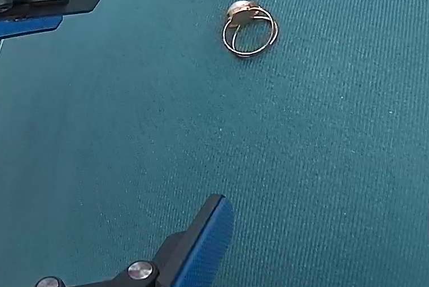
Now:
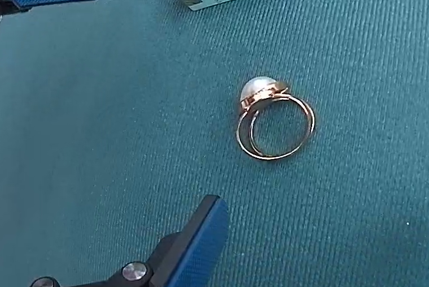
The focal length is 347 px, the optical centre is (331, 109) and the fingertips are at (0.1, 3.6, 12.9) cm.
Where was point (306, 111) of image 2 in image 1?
[272, 22]
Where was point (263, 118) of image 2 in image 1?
[241, 26]
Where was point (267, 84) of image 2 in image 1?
[245, 3]
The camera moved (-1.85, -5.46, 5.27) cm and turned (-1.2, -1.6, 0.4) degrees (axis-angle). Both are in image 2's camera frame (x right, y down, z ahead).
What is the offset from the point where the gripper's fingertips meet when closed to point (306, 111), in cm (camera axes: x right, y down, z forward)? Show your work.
Match in image 1: (272, 22)
Lens distortion: small
Corrected for the turn = (272, 22) rotated by (1.2, 1.6, -0.4) degrees = (281, 15)
Parallax in y = 15 - 111 = -96 px
Pixels from centre = 15 - 109 = -94 px
Depth = (focal length * move down - pixels from centre * move ahead) / parallax = (347 * (-5.46) - (-94) * 5.27) / (-96) = (-1894.62 - (-495.38)) / (-96) = -1399.24 / (-96) = 14.6 cm
Right of the camera = (x - centre x) * depth / focal length = (306 - 331) * 14.6 / 347 = -1.1 cm
Down from the camera = (y - centre y) * depth / focal length = (111 - 109) * 14.6 / 347 = 0.1 cm
From the fingertips = (right, down, depth) - fingertips = (-1.1, 0.1, 14.6) - (0.1, 3.6, 12.9) = (-1.2, -3.5, 1.7) cm
Between the fingers? no
